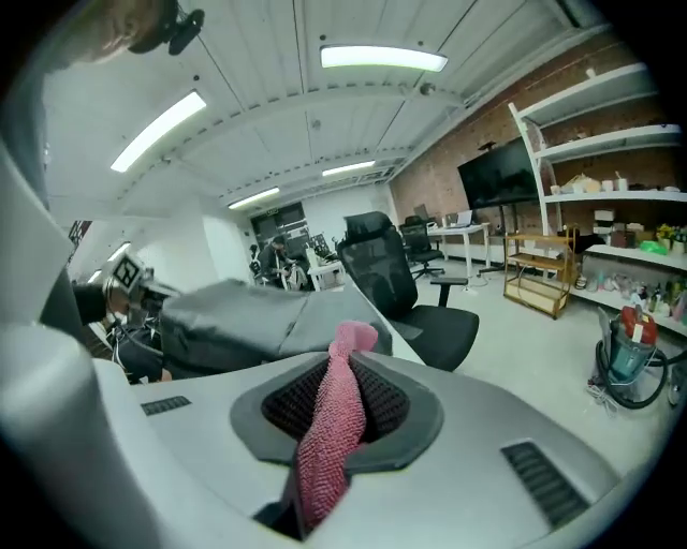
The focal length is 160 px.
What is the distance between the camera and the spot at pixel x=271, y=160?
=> 2.69 meters
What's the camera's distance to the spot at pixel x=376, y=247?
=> 1.01 meters
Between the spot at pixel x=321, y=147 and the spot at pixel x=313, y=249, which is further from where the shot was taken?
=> The spot at pixel x=321, y=147
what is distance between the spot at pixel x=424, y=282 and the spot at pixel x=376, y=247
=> 2.09 meters
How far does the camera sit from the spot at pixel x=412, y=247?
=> 2.86 meters
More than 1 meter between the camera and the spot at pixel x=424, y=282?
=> Yes
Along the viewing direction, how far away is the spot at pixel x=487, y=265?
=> 2.21 meters
